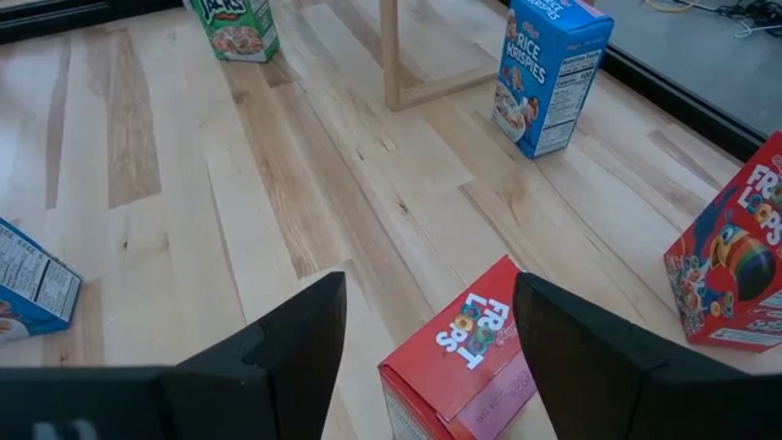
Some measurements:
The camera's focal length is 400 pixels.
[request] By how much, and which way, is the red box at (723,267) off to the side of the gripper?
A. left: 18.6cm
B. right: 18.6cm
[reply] B. right: 18.6cm
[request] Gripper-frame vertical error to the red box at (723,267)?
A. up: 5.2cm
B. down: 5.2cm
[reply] B. down: 5.2cm
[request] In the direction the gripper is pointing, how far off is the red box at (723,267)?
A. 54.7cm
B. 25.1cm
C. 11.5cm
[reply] C. 11.5cm
